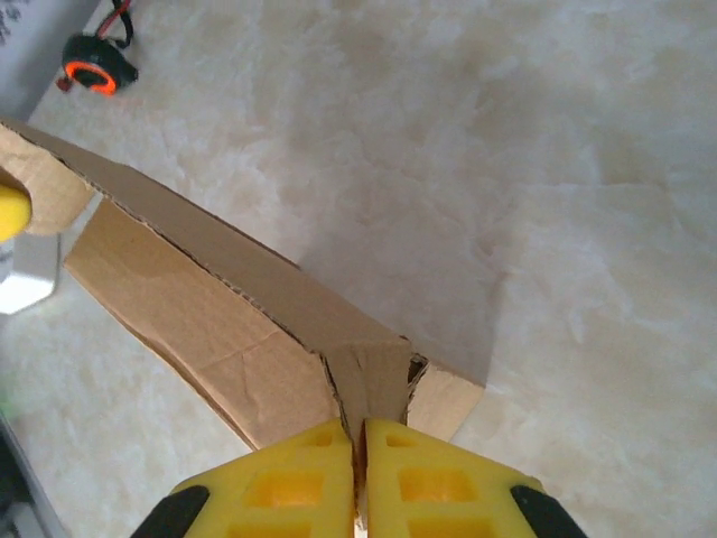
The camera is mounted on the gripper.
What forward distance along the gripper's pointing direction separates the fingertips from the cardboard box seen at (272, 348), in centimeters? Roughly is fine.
approximately 4 cm
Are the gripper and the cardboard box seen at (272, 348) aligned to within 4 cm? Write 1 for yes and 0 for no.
1
